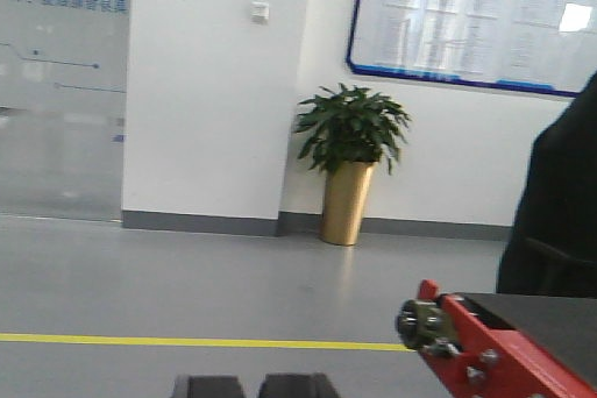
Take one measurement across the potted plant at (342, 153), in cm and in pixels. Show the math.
True size ≈ 88.4 cm
Opposite edges: (321, 232), (361, 88)
Apparent size = √((361 − 321)² + (232 − 88)²) = 149 px
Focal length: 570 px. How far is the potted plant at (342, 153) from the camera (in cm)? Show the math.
Distance from the camera = focal length × true size / apparent size = 570 × 88.4 / 149 = 338.2 cm
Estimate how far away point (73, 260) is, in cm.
280.3
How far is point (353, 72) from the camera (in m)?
3.47
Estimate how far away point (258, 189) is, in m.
3.42
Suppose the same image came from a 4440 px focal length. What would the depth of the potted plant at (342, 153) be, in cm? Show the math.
Distance from the camera = focal length × true size / apparent size = 4440 × 88.4 / 149 = 2634.2 cm
